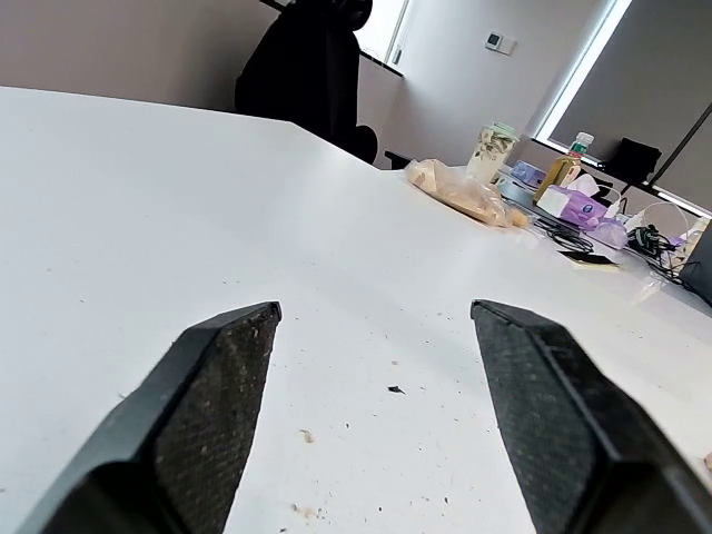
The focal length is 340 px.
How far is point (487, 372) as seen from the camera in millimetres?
92

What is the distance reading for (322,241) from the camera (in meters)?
0.28

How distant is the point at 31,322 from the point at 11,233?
6.9 cm

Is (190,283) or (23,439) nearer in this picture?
(23,439)

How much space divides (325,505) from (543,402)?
90mm

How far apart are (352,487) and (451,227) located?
1.319 ft

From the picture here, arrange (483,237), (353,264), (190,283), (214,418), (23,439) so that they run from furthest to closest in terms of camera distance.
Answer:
(483,237)
(353,264)
(190,283)
(23,439)
(214,418)

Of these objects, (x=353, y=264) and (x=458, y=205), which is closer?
(x=353, y=264)

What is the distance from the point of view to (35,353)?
0.12 metres

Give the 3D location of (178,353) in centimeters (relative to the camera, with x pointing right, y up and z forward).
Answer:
(-3.6, -1.2, 6.4)

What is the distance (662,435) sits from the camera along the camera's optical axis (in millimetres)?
50

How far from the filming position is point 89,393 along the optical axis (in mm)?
118

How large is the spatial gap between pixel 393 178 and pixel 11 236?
0.52 metres

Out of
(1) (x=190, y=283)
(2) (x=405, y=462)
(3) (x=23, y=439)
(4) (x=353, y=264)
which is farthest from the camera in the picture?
(4) (x=353, y=264)

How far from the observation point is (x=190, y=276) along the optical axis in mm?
188

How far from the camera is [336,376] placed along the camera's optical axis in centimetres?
16.8

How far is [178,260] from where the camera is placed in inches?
7.69

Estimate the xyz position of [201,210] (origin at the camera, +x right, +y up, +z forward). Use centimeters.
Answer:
(-12.4, 5.8, 25.2)

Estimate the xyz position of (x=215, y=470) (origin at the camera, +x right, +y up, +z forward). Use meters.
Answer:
(-0.029, -0.034, 0.064)

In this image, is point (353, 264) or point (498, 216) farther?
point (498, 216)

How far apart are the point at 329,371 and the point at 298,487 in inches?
2.30

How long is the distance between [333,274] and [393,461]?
0.14 metres

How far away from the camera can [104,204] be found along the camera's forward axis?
212mm
